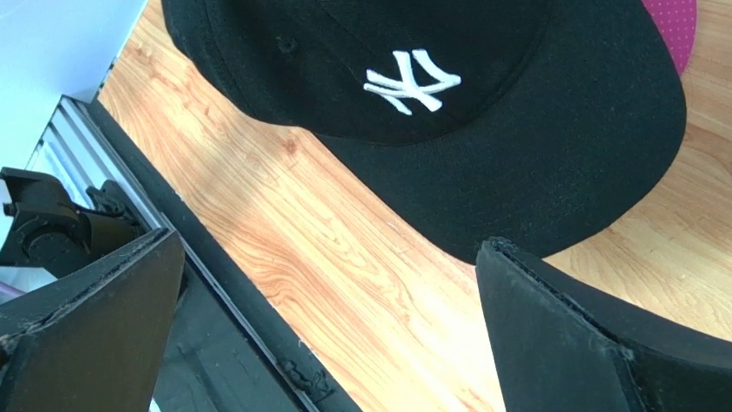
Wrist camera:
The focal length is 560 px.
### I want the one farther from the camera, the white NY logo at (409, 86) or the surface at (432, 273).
The surface at (432, 273)

